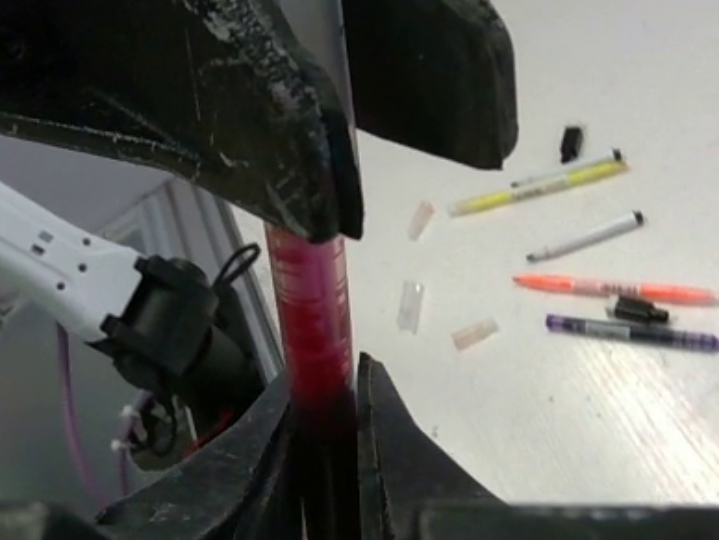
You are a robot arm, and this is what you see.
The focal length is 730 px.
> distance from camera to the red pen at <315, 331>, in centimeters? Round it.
10
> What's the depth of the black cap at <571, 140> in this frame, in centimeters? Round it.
59
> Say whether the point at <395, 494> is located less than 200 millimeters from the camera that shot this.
yep
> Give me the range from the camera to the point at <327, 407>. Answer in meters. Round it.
0.11
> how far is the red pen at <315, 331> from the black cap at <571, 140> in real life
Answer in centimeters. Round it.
54
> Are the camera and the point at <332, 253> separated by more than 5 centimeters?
yep
